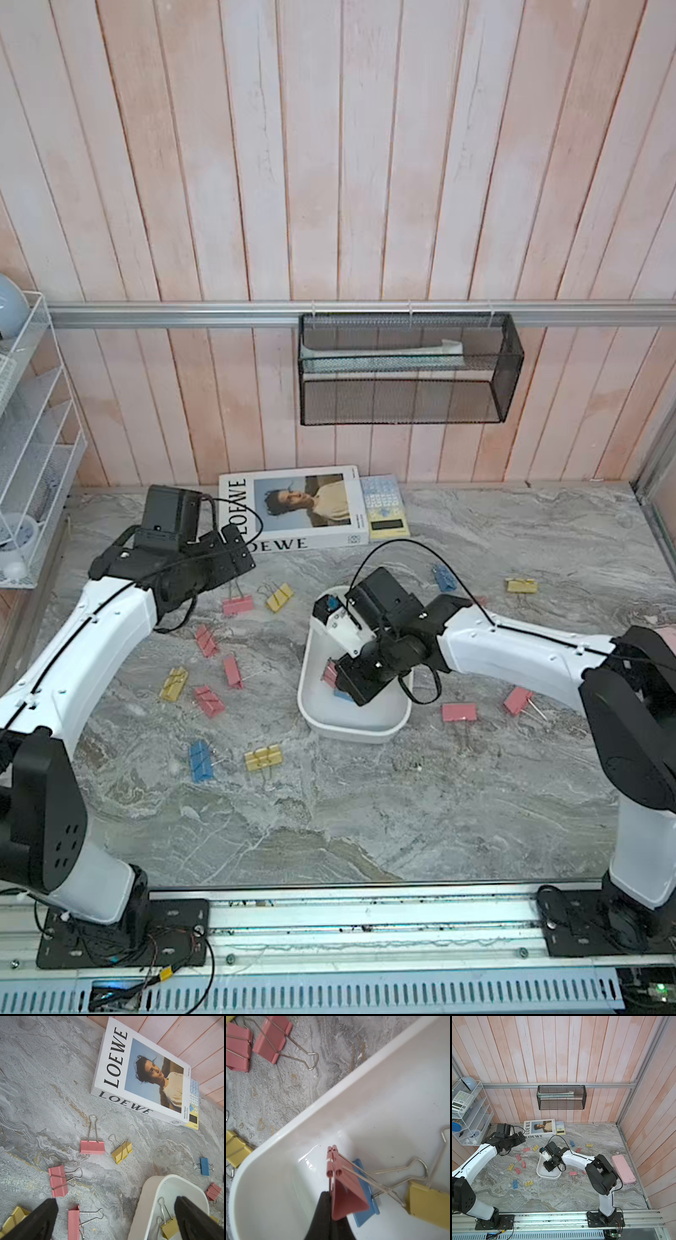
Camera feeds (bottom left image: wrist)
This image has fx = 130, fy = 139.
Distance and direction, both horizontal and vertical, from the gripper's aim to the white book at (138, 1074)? Right: 0.052 m and up: 0.064 m.
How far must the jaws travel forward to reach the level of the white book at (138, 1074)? About 0.257 m.
